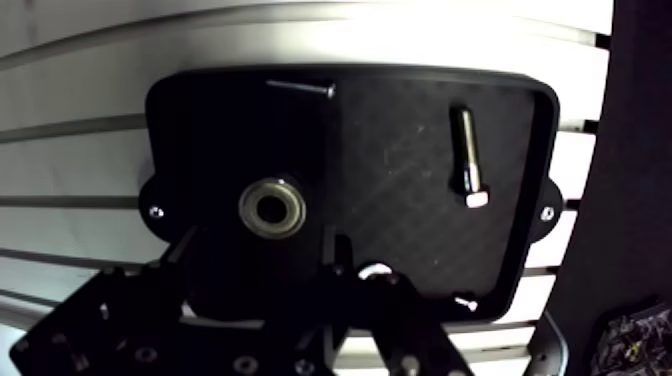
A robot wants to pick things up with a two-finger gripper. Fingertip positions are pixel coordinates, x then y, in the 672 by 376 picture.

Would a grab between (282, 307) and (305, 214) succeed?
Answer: No

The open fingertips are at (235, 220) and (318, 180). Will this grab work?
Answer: Yes

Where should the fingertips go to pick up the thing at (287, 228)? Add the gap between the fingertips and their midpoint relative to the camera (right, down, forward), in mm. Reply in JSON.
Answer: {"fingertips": [[226, 183], [324, 221]], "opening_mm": 56, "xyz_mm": [-30, 2, 200]}

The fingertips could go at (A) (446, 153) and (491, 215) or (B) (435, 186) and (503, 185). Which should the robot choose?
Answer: B

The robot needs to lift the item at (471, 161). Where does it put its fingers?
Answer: [[437, 154], [496, 148]]

